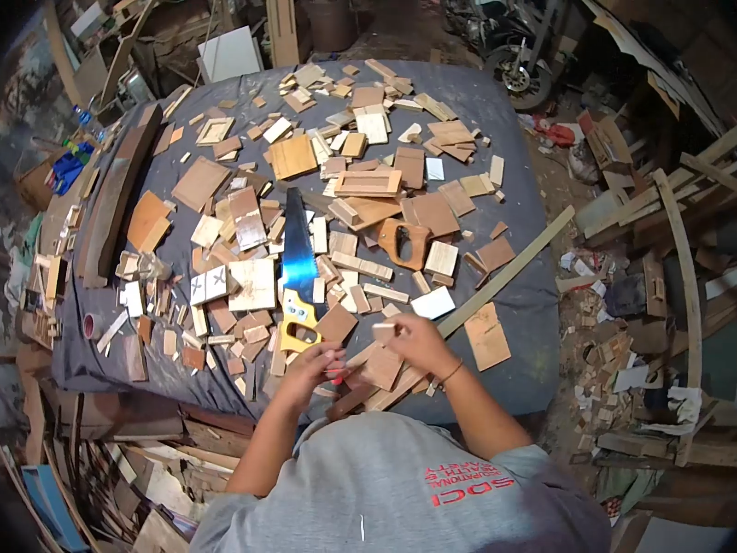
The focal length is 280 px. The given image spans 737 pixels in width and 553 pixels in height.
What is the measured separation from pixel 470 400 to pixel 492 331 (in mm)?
261

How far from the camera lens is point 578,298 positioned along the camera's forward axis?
137.3 centimetres

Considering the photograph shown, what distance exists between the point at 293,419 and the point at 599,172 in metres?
2.20

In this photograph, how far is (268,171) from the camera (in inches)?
28.30

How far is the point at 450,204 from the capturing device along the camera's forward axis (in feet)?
2.24

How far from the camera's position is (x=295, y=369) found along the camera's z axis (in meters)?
0.43

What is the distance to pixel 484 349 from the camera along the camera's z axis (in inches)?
23.64

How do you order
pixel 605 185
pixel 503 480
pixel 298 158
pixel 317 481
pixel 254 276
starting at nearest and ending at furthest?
pixel 503 480
pixel 317 481
pixel 254 276
pixel 298 158
pixel 605 185

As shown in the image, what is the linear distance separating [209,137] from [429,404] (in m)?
1.04

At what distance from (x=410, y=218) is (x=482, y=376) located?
16.17 inches

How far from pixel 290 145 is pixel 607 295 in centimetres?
185.3

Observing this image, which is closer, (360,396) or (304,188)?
(360,396)

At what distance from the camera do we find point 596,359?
130.5cm

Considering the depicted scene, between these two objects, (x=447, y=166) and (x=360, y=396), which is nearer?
(x=360, y=396)

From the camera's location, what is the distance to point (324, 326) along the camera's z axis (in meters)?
0.59

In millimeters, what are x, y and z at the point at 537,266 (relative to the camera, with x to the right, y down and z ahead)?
(440, -28, 647)

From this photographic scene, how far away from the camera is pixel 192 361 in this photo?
1.928 ft

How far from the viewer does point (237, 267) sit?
61.7 centimetres

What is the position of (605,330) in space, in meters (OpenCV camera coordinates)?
(1.453, 0.322, 1.261)

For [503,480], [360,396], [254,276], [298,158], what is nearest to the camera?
[503,480]

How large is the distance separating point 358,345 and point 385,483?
0.39m

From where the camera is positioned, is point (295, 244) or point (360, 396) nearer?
point (360, 396)

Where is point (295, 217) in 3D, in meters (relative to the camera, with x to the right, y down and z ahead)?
(-0.176, -0.142, 0.664)
